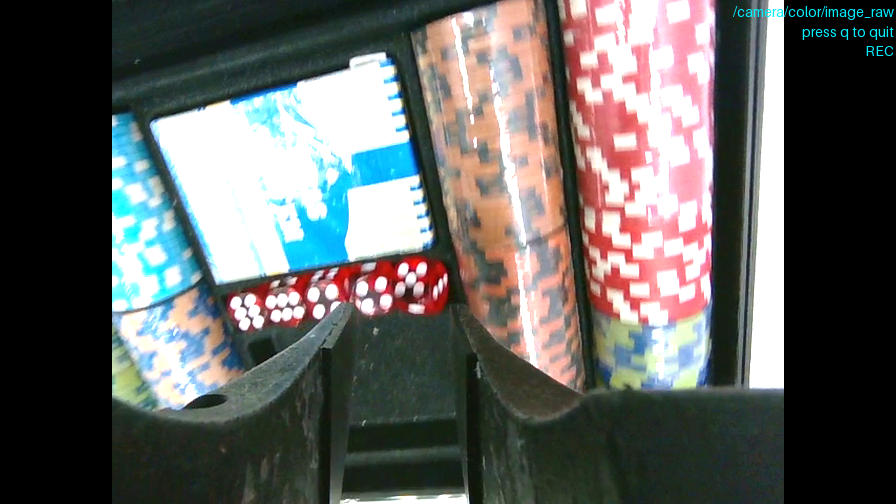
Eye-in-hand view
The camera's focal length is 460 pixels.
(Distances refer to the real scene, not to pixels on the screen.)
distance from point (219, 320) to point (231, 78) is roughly 3.9 inches
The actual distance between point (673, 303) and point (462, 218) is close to 2.8 inches.
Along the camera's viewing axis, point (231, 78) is 5.8 inches out.
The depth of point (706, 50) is 4.8 inches.
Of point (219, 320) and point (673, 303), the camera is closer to point (673, 303).
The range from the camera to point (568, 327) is 6.3 inches.
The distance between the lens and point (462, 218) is 5.8 inches.
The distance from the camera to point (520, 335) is 6.2 inches.
